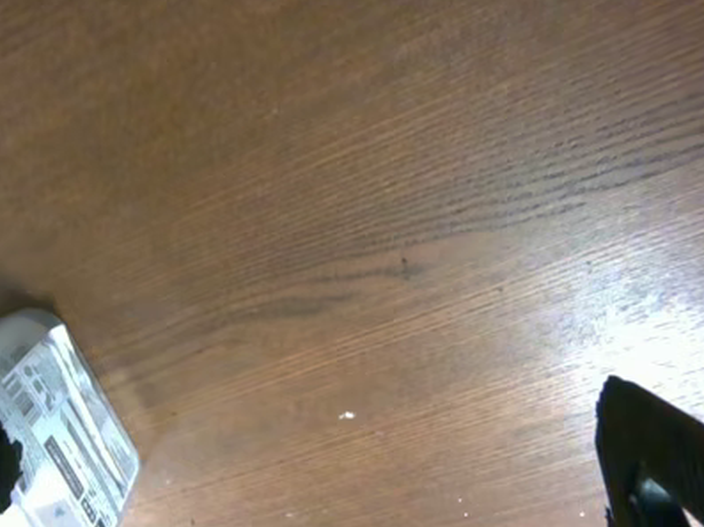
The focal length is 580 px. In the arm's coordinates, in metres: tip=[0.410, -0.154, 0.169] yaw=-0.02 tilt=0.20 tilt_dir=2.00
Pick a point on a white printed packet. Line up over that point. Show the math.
White printed packet: pixel (41, 423)
Going straight down, the gripper lands at: (311, 191)
Gap right in the image: about -0.110 m
Gap up in the image: about -0.091 m
Image right, in the arm's axes = (cos(yaw), sin(yaw)) = (cos(-0.02), sin(-0.02)) = (1.000, -0.020)
Image up, in the arm's axes = (-sin(yaw), cos(yaw)) = (0.020, 1.000)
Move = gap right * image right + gap up * image up = -0.110 * (1.000, -0.020) + (-0.091) * (0.020, 1.000) = (-0.112, -0.089) m
New position = tip + move = (0.410, -0.154) + (-0.112, -0.089) = (0.298, -0.243) m
Length of the move = sqrt((-0.112)^2 + (-0.089)^2) = 0.143 m
Already lined up (within 0.02 m)? 0.143 >= 0.02, so no
